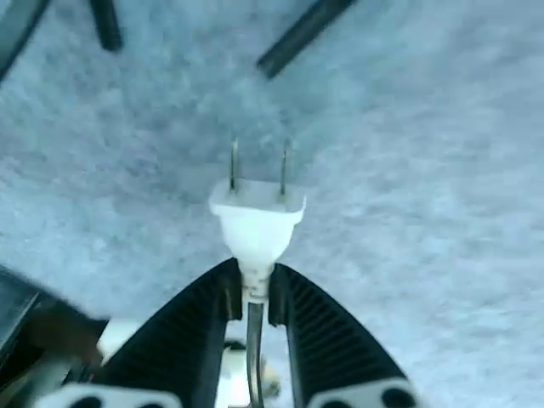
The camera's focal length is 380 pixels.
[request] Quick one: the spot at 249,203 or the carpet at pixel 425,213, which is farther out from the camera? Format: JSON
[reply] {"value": "carpet at pixel 425,213"}
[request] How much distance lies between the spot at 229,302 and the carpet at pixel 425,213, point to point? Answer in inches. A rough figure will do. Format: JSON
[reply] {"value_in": 3}
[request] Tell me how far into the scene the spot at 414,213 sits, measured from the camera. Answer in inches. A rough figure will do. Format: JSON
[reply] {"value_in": 5}
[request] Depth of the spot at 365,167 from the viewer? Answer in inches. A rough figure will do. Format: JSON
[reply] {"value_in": 5}
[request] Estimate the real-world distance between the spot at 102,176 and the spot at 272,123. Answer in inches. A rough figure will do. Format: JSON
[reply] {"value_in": 3}
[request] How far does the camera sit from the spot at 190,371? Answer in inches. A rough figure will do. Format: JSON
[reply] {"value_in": 3}
